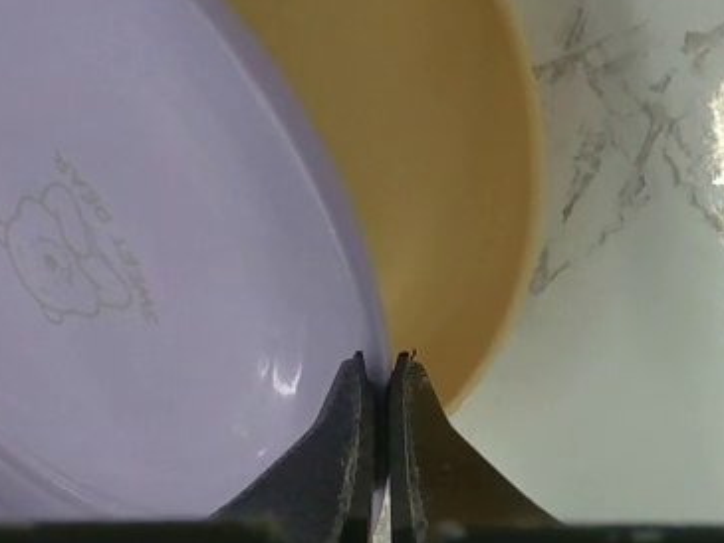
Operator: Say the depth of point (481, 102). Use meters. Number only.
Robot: 0.201
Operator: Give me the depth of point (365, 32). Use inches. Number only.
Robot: 8.1
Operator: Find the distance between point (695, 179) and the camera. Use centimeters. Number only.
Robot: 19.3
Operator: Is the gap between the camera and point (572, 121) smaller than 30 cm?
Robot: yes
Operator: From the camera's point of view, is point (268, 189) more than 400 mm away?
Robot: no
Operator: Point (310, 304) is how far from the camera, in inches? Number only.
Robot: 6.2
